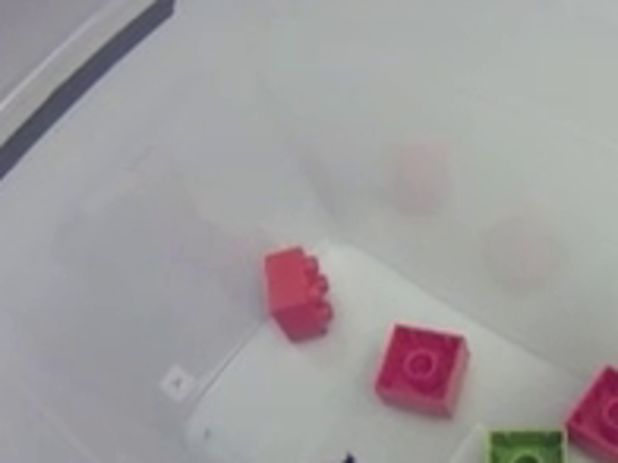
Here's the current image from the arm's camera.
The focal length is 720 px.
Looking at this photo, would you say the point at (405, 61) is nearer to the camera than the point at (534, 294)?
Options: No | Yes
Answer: Yes
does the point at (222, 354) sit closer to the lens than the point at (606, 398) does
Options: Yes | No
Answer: No
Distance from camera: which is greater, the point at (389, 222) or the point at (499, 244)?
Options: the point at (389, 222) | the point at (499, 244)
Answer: the point at (389, 222)
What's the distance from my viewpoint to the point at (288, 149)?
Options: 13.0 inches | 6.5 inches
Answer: 13.0 inches
